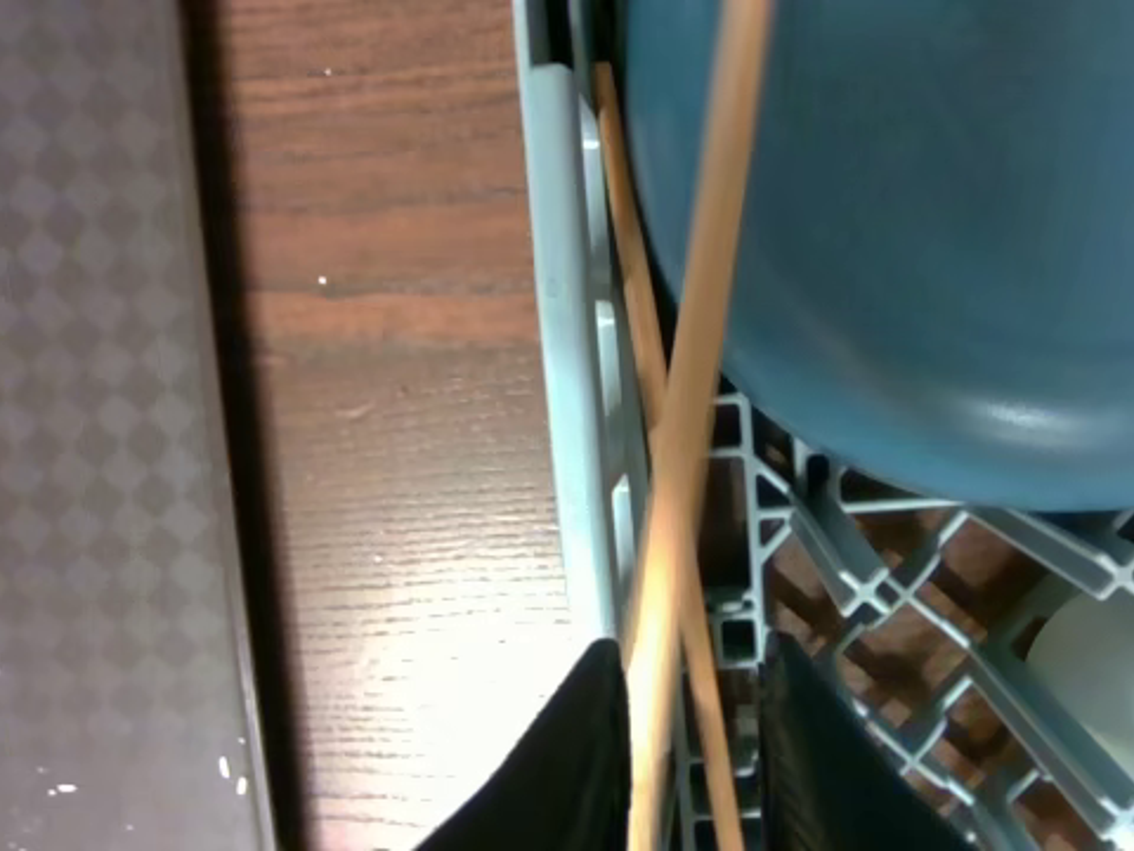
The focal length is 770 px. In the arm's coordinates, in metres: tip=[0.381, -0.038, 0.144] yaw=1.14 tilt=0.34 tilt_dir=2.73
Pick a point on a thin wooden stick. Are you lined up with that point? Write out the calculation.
Thin wooden stick: pixel (615, 150)
Where the gripper would land: (683, 487)
Offset right in the picture ≈ -0.014 m
Offset up in the picture ≈ 0.086 m
Picture right, in the arm's axes = (cos(yaw), sin(yaw)) = (cos(1.14), sin(1.14)) = (0.418, 0.909)
Picture up, in the arm's axes = (-sin(yaw), cos(yaw)) = (-0.909, 0.418)
Move = offset right · picture right + offset up · picture up = -0.014 · (0.418, 0.909) + 0.086 · (-0.909, 0.418) = (-0.084, 0.023) m
New position = tip + move = (0.381, -0.038) + (-0.084, 0.023) = (0.297, -0.015) m
Distance to move = √((-0.084)² + 0.023²) = 0.087 m
Lined up (within 0.02 m)? 0.087 ≥ 0.02, so no
